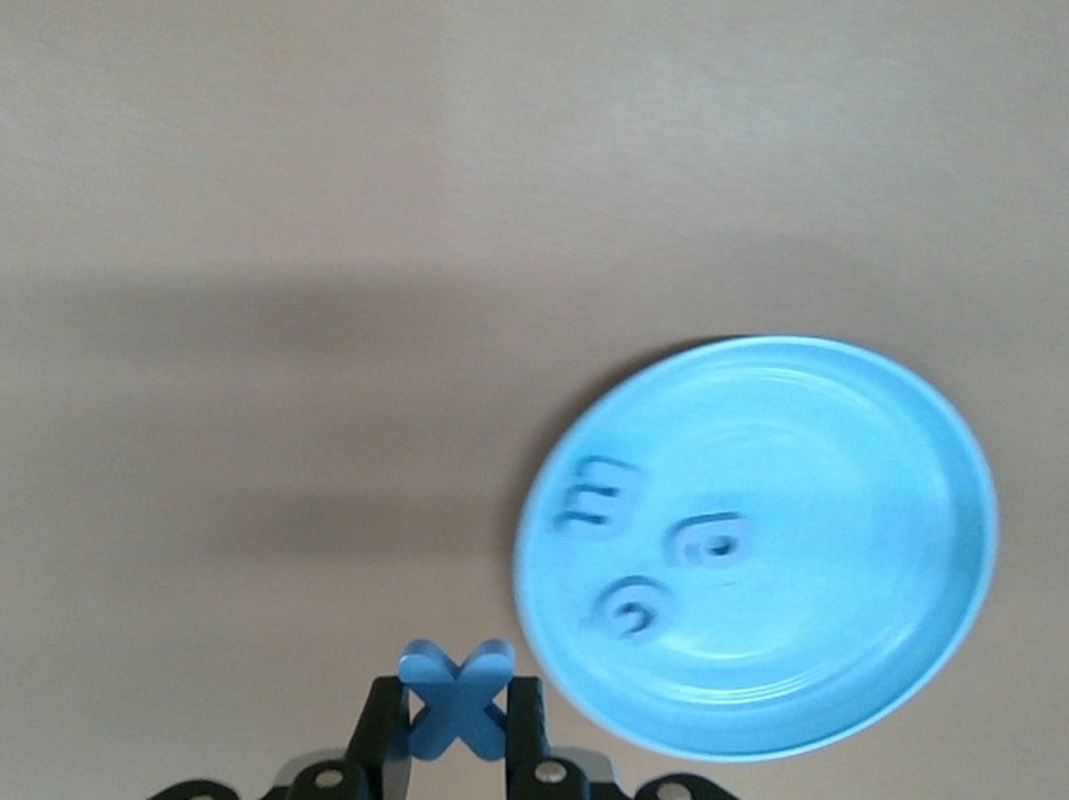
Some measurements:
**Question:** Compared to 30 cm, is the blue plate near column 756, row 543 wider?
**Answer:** No

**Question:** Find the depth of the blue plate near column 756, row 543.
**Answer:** About 322 mm

